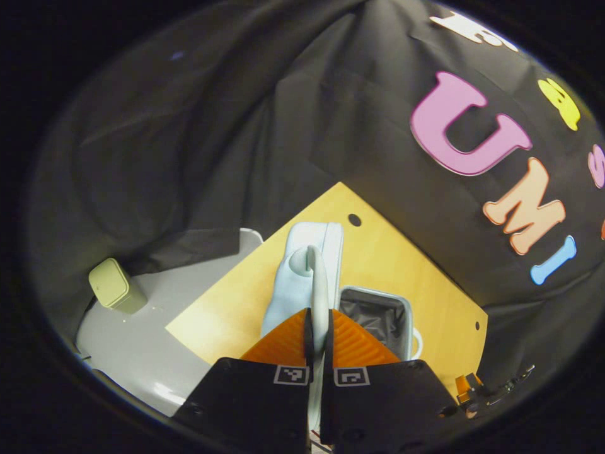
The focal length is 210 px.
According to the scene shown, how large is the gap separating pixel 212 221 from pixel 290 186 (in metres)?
0.406

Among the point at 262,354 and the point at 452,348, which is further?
the point at 452,348

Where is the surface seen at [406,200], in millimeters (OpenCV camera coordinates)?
(350, -106, 616)

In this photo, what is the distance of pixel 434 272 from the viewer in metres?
0.658

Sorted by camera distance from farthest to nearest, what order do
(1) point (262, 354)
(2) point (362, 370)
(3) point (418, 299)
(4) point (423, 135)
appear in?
(3) point (418, 299) > (4) point (423, 135) > (1) point (262, 354) > (2) point (362, 370)

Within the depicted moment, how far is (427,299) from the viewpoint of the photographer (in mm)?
564

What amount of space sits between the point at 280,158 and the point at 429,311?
85.8 centimetres

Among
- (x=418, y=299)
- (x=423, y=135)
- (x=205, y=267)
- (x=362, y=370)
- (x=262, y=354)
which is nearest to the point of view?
(x=362, y=370)

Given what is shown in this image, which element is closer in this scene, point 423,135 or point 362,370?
point 362,370

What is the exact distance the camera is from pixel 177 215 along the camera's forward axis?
2.355 ft

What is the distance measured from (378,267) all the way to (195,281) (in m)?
0.978

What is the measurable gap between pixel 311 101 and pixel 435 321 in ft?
3.122

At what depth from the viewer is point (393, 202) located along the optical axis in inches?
25.68

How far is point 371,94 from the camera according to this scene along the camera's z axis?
45.0cm

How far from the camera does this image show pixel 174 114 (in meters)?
0.362

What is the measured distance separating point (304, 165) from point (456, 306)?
3.000ft

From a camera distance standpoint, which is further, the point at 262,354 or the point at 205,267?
the point at 205,267

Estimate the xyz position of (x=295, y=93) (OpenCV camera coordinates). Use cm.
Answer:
(-4.0, -51.0, 53.9)

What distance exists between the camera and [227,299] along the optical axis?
1.134 feet

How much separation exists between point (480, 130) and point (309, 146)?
1.900ft

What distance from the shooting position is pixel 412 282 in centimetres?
58.6

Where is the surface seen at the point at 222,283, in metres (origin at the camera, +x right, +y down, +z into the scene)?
(-0.161, 0.124, 0.363)

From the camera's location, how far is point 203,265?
107.8cm
